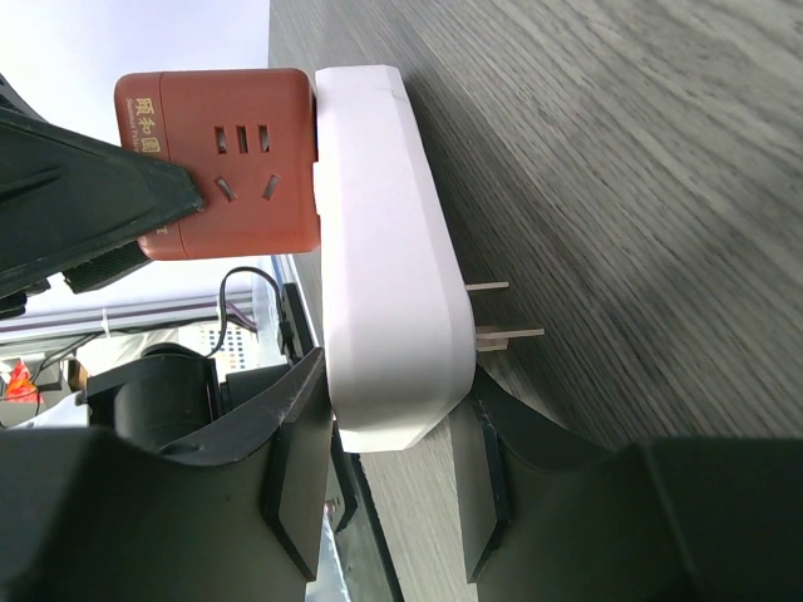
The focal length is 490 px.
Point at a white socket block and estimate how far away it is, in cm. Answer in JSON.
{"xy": [397, 306], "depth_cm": 10.3}
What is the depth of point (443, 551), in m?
0.21
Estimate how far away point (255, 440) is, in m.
0.08
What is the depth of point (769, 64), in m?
0.07
